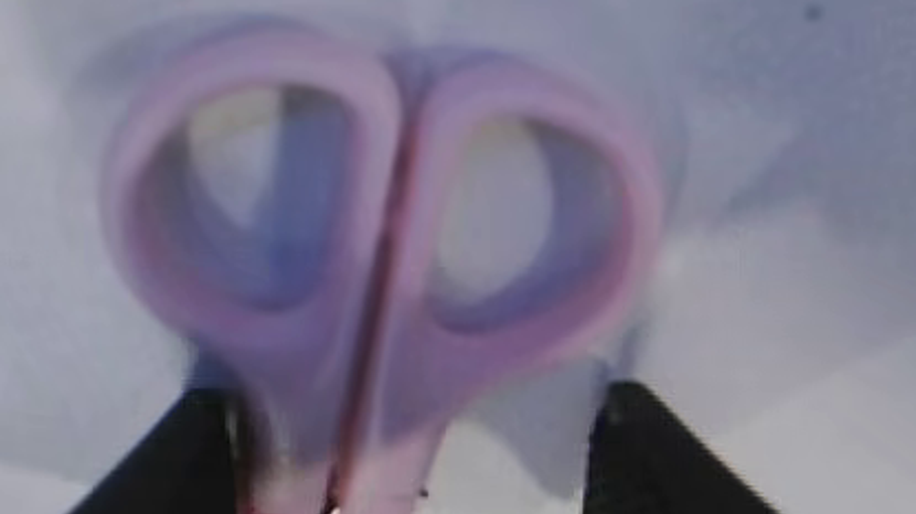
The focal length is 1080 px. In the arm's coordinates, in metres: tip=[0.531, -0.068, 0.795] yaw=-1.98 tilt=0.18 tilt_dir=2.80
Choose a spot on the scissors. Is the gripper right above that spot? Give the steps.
Scissors: at (378, 257)
Spot straight below the gripper: (404, 416)
Gap right in the image ≈ -0.003 m
Gap up in the image ≈ 0.025 m
Image right, in the arm's axes = (cos(yaw), sin(yaw)) = (cos(-1.98), sin(-1.98)) = (-0.398, -0.917)
Image up, in the arm's axes = (-sin(yaw), cos(yaw)) = (0.917, -0.398)
Move = gap right × image right + gap up × image up = -0.003 × (-0.398, -0.917) + 0.025 × (0.917, -0.398) = (0.024, -0.007) m
Target = tip + move = (0.531, -0.068) + (0.024, -0.007) = (0.555, -0.075) m
Distance to move = √(0.024² + (-0.007)²) = 0.025 m
Lined up (within 0.02 m)? 0.025 ≥ 0.02, so no
